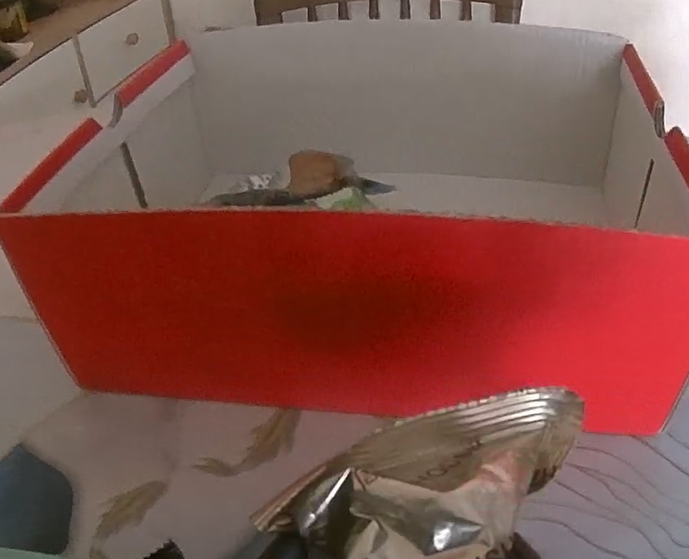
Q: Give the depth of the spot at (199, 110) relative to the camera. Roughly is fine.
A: Maybe 16 in.
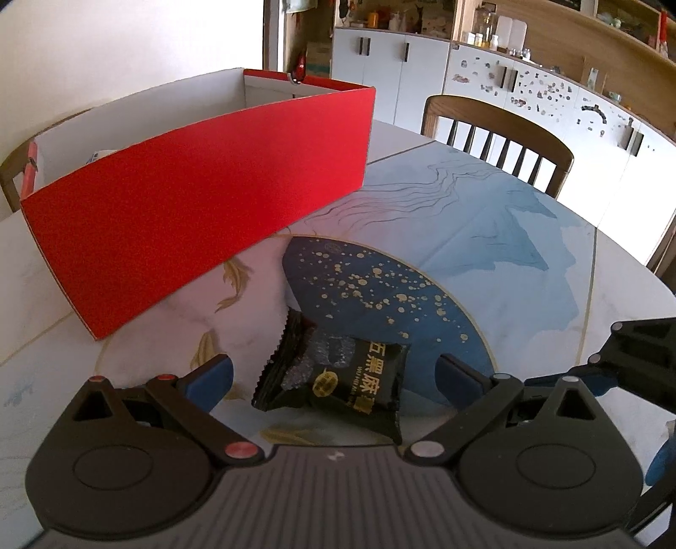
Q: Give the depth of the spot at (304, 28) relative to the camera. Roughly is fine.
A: Maybe 87 in.
